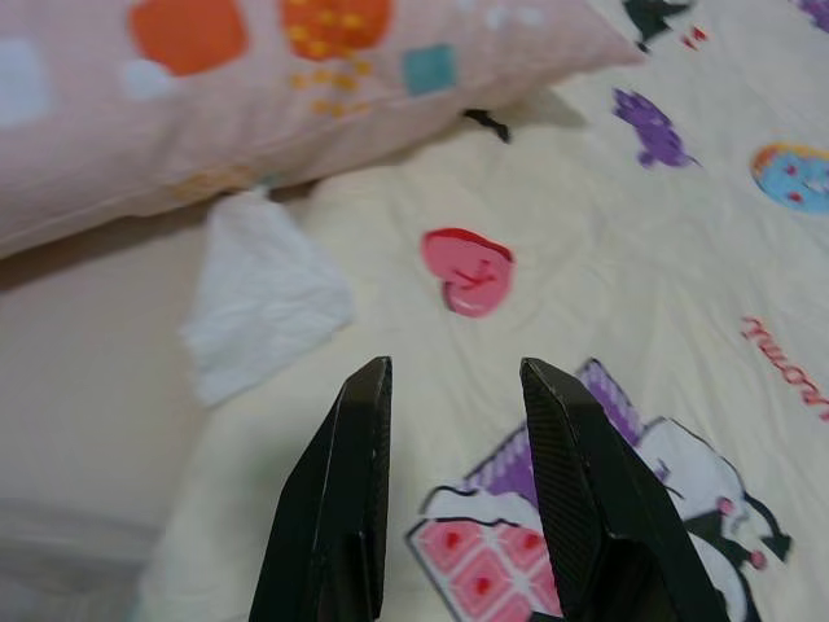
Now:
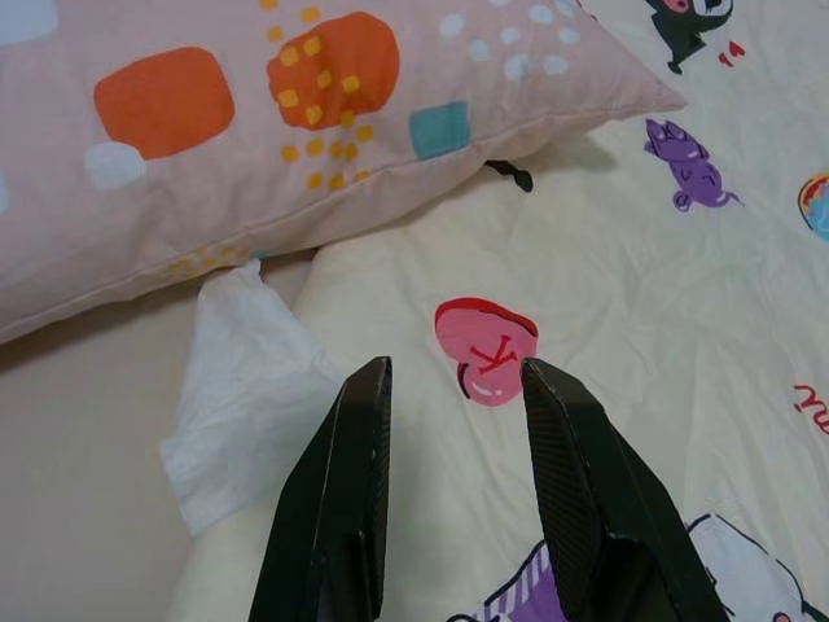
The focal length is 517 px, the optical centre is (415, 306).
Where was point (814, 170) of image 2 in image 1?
[765, 141]
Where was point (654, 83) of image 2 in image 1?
[617, 39]
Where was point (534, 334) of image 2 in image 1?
[510, 261]
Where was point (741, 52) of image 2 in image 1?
[703, 37]
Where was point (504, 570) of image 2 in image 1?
[482, 452]
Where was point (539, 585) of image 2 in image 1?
[515, 464]
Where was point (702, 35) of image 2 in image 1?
[666, 19]
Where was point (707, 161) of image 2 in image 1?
[670, 128]
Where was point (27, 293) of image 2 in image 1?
[63, 192]
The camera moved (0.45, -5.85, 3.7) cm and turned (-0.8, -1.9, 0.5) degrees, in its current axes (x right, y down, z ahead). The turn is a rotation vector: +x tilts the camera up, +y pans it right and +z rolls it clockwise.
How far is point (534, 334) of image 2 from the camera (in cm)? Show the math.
Match in image 1: (510, 261)
Lens distortion: small
Without the rotation = (510, 261) rotated by (0.8, 1.9, -0.5) degrees = (528, 252)
Shift in y = 252 - 334 = -82 px
Pixels from centre = 252 - 306 = -54 px
Depth = (focal length * move down - pixels from centre * move ahead) / shift = (517 * (-5.85) - (-54) * 3.7) / (-82) = (-3024.45 - (-199.8)) / (-82) = -2824.65 / (-82) = 34.4 cm
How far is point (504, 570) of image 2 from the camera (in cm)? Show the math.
Match in image 1: (482, 452)
Lens distortion: small
Without the rotation = (482, 452) rotated by (0.8, 1.9, -0.5) degrees = (500, 444)
Shift in y = 444 - 570 = -126 px
Pixels from centre = 444 - 306 = 138 px
Depth = (focal length * move down - pixels from centre * move ahead) / shift = (517 * (-5.85) - 138 * 3.7) / (-126) = (-3024.45 - 510.6) / (-126) = -3535.05 / (-126) = 28.1 cm
